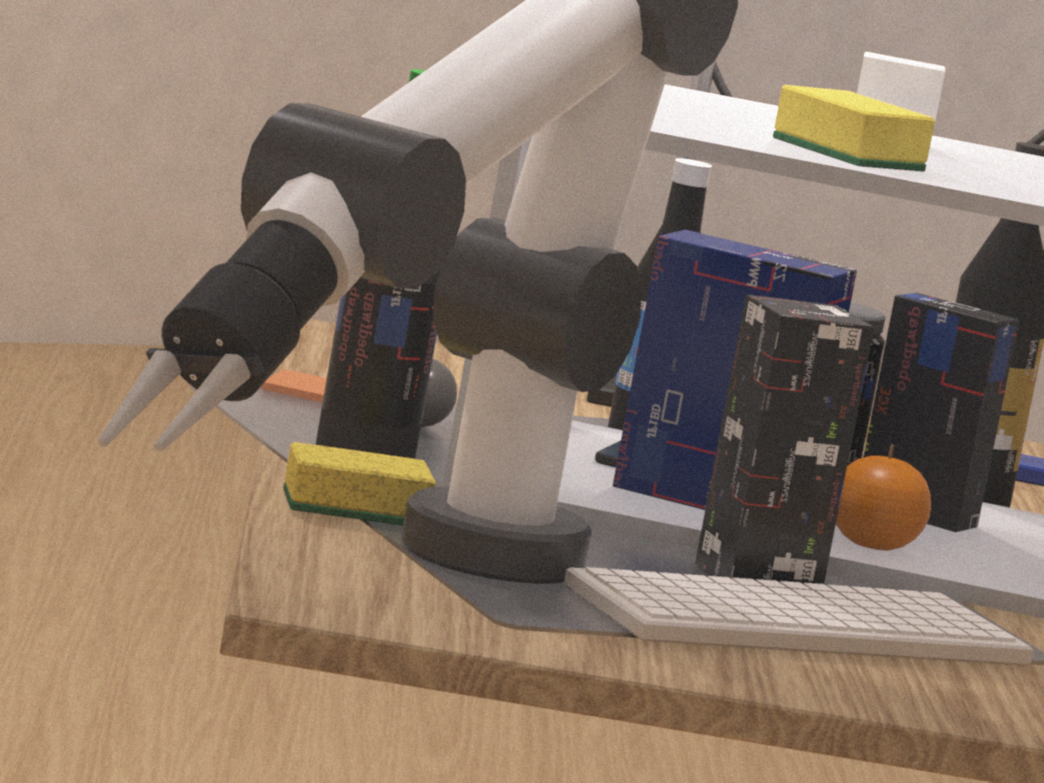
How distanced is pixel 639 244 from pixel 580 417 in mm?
3679

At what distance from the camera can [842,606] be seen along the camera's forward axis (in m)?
2.90

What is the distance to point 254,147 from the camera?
268.3 cm

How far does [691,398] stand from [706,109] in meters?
0.24

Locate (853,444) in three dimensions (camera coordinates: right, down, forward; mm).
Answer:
(256, 41, 3245)

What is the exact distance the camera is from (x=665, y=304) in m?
3.14

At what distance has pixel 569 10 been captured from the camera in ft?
9.24

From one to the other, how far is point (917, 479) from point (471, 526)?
401 millimetres

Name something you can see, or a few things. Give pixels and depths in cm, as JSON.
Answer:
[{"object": "keyboard", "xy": [794, 616], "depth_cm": 285.0}]

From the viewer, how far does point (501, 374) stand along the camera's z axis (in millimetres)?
2875

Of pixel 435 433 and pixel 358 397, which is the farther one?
pixel 435 433

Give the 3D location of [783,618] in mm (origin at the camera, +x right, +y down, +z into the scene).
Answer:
(177, 153, 2838)

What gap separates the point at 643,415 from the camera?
10.361 ft

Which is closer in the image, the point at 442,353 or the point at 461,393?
the point at 461,393

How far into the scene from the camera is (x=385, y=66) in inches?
274.28

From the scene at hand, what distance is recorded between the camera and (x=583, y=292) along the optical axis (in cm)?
284.0

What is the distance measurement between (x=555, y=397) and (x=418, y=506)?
12.3 centimetres

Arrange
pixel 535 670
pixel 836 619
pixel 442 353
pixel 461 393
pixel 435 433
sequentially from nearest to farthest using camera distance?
pixel 535 670 < pixel 836 619 < pixel 461 393 < pixel 435 433 < pixel 442 353
